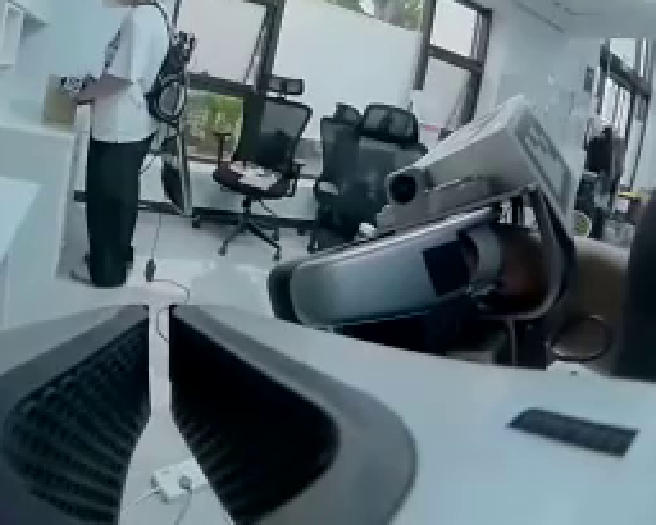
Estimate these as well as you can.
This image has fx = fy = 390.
<question>Which of the spot at (521, 3) or the spot at (365, 154) is the shorter distance from the camera?</question>
<answer>The spot at (365, 154).</answer>
<question>If you measured from the camera, would the spot at (275, 39) or the spot at (149, 96) be closer?</question>
<answer>The spot at (149, 96).</answer>
<question>I'm trying to tell which is farther from the camera, the spot at (208, 434) or the spot at (354, 193).</question>
<answer>The spot at (354, 193).</answer>
<question>The spot at (224, 352): less than 0.2 feet from camera? Yes or no?</question>
<answer>No.</answer>
